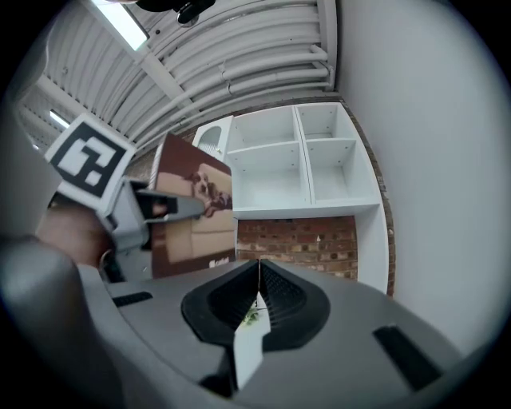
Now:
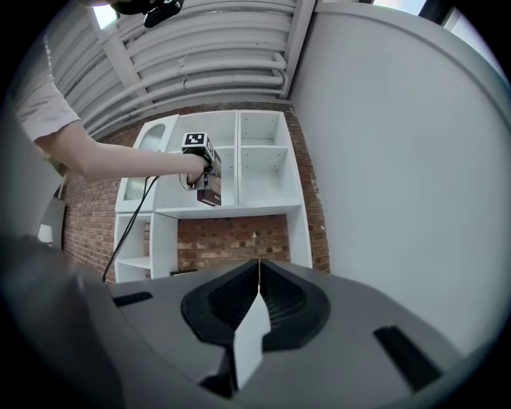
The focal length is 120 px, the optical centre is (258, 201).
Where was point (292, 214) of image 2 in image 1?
[364, 215]
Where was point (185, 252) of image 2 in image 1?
[243, 252]
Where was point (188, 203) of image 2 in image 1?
[248, 203]
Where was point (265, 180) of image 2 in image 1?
[329, 177]
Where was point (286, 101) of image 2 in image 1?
[334, 94]
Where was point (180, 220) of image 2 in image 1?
[239, 221]
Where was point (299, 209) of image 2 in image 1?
[375, 209]
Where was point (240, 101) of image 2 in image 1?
[287, 99]
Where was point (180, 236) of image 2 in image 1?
[239, 236]
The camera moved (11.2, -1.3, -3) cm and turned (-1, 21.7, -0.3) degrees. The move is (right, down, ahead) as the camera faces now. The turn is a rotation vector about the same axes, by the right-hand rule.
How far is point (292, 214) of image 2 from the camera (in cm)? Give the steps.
In image 1: (364, 215)
Lens distortion: too large to triangulate
Depth ≈ 65.1 cm
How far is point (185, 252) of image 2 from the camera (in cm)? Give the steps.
In image 1: (243, 252)
Lens distortion: too large to triangulate
Depth ≈ 69.4 cm
